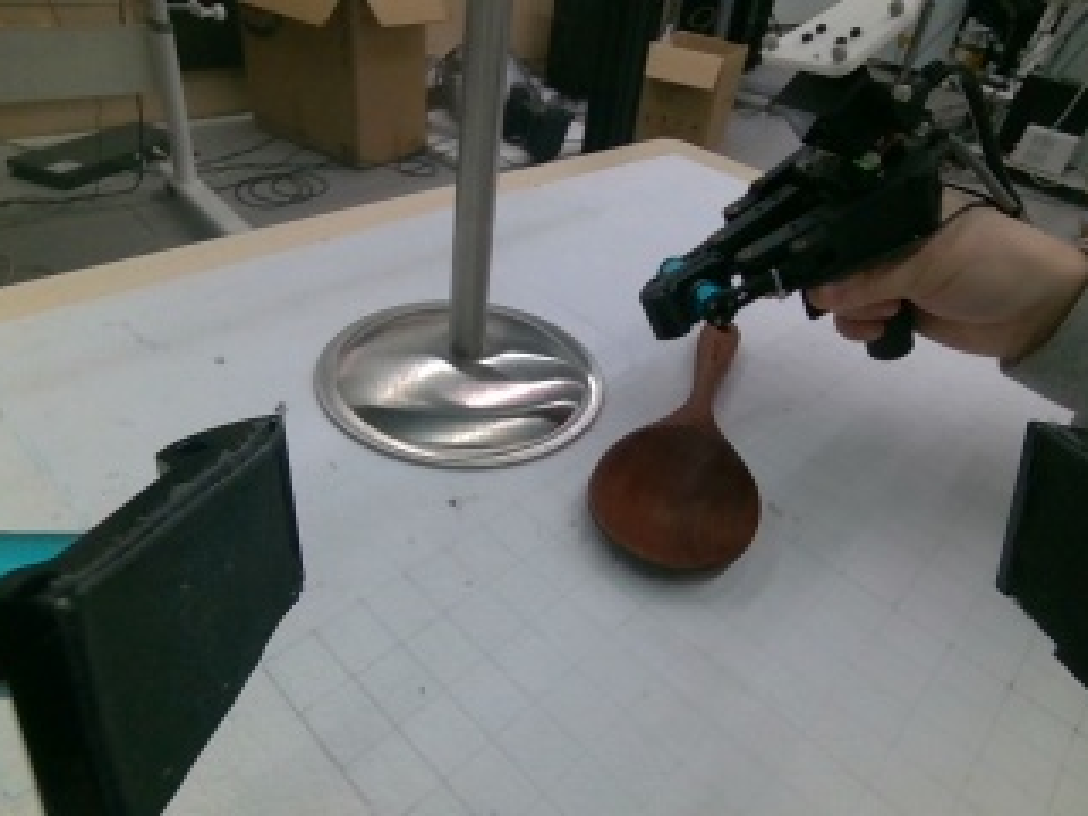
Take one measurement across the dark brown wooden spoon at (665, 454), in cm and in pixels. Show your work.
Actual span ≈ 6.1 cm
Endpoints: (601, 462), (732, 446)
Span in the image = √((732 − 601)² + (462 − 446)²) = 132 px
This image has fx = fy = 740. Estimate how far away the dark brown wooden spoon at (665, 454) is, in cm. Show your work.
Distance from the camera = focal length × actual span / span in the image = 740 × 6.1 / 132 = 34.2 cm
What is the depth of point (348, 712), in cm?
23.6
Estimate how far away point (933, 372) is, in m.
0.47
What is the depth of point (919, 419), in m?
0.42
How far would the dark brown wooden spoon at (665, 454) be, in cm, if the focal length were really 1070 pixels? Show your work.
Distance from the camera = focal length × actual span / span in the image = 1070 × 6.1 / 132 = 49.4 cm
